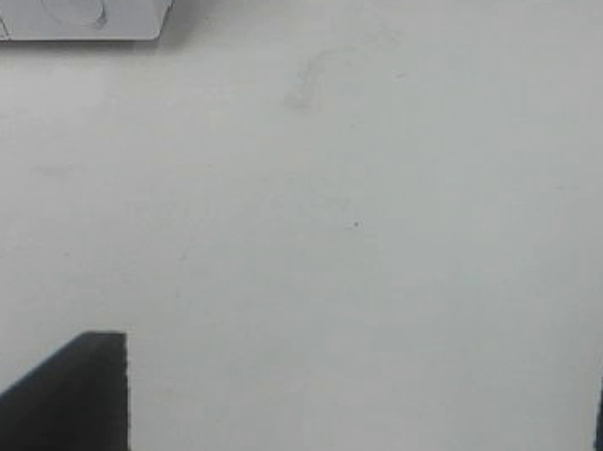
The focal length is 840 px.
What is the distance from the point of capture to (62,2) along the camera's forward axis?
1.636ft

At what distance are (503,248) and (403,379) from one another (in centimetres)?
9.0

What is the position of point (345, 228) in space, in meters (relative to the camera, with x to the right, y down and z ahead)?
(0.023, 0.002, 0.442)

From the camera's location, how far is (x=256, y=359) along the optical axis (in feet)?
1.313

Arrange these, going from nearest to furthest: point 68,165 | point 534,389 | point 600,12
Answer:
point 534,389
point 68,165
point 600,12

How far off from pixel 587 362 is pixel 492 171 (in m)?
0.121

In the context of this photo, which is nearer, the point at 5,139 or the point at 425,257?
the point at 425,257

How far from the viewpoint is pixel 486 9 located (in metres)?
0.544

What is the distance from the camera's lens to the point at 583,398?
0.376 m

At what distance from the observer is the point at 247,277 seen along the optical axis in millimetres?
428

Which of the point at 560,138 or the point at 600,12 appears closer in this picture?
the point at 560,138

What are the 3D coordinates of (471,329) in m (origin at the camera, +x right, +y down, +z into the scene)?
(0.081, 0.050, 0.401)

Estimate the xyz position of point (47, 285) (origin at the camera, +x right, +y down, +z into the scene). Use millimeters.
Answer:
(-126, 30, 434)

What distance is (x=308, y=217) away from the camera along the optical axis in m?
0.448

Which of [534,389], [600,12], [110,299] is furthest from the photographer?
[600,12]

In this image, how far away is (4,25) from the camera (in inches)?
20.34

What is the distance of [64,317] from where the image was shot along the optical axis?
16.63 inches

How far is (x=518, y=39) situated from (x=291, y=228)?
0.205m

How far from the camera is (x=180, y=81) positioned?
1.699 ft

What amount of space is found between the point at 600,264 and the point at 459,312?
0.079 metres

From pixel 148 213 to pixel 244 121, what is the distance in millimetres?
81

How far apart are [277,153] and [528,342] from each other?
17.5 centimetres

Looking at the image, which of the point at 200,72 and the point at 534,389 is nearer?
the point at 534,389
